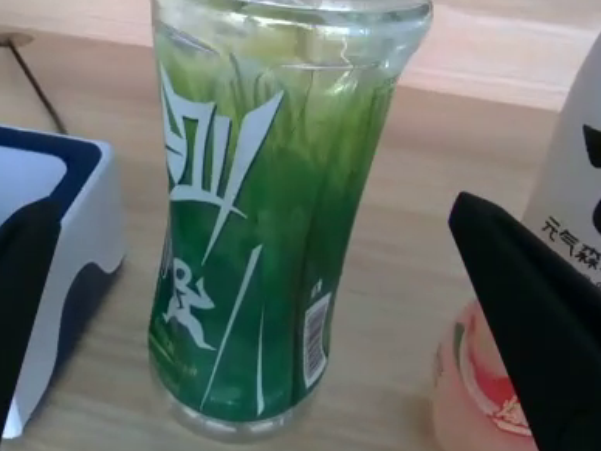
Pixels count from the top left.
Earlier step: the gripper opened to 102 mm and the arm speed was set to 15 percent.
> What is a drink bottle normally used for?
It is used to hold a beverage and keep it sealed until someone drinks it.
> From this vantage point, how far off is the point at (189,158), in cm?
13.0 centimetres
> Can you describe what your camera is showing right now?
A plastic bottle with a green label stands on a light wooden surface between two black gripper fingers, with a white and pink bottle partly visible on the right and a white and dark blue object on the left.
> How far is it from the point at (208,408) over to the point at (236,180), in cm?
9.8 centimetres
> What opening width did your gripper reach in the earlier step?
102 mm
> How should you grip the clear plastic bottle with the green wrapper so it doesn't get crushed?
Gently, around its middle
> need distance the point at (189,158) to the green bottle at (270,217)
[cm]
2.6 centimetres
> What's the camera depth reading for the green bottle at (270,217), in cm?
13.5 centimetres
